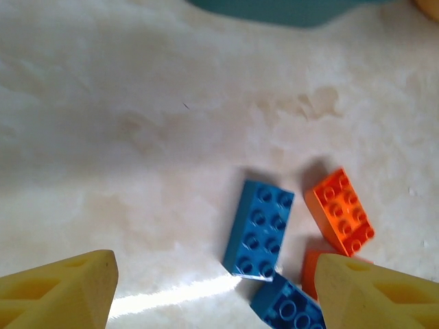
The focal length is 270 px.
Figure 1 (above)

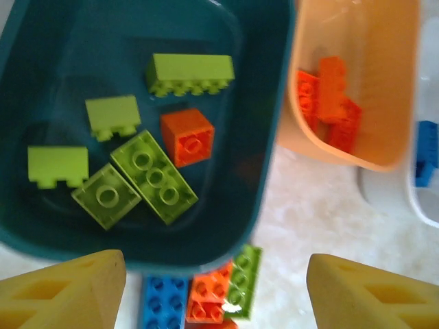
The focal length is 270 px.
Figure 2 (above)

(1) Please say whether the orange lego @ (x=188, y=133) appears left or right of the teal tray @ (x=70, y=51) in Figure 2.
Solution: right
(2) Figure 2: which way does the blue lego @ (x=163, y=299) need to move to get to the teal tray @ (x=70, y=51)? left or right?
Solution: left
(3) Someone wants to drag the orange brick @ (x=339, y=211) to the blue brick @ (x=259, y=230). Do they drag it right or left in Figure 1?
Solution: left
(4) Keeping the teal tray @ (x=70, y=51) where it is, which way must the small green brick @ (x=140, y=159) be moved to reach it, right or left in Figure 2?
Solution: left
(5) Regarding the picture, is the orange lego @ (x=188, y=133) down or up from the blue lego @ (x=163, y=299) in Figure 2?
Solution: up
